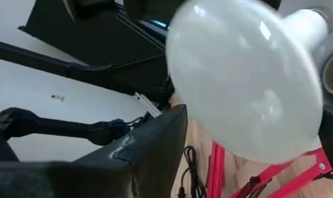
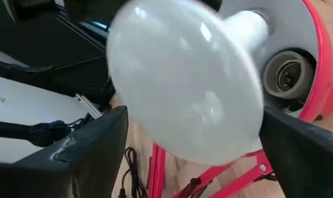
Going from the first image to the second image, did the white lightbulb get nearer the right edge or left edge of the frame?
left edge

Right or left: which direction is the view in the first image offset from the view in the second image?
left

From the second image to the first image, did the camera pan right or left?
left

